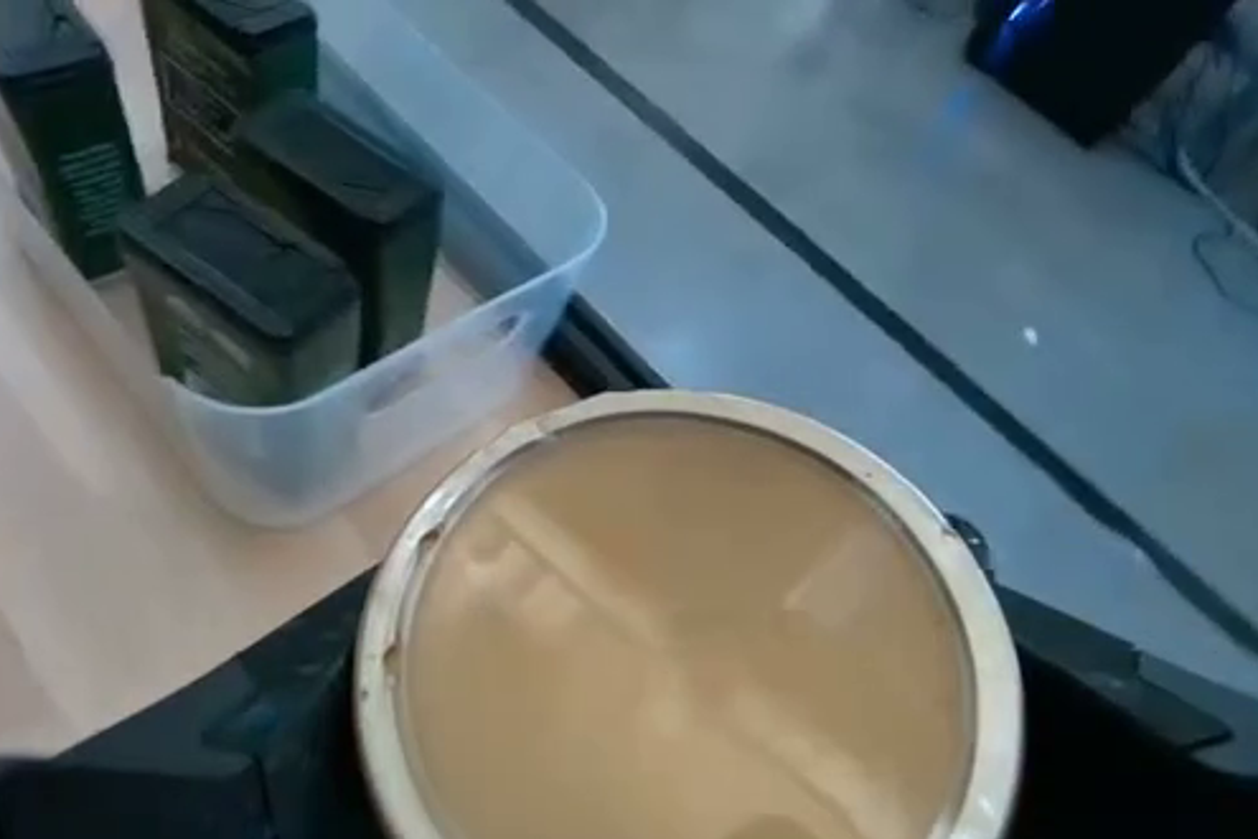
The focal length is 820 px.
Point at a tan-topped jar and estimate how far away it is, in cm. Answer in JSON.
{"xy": [687, 664], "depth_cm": 7.5}
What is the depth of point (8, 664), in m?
0.23
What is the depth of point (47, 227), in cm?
26.7
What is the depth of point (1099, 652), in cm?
7.3
